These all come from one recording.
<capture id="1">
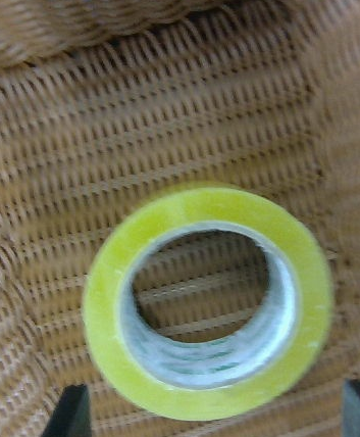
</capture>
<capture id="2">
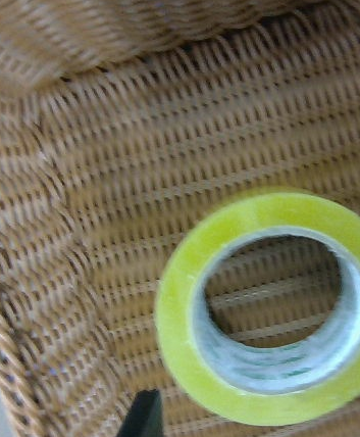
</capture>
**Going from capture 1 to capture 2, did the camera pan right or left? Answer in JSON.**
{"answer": "left"}

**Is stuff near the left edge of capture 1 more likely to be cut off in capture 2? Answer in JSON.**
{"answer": "no"}

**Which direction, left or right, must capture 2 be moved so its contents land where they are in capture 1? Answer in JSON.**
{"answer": "left"}

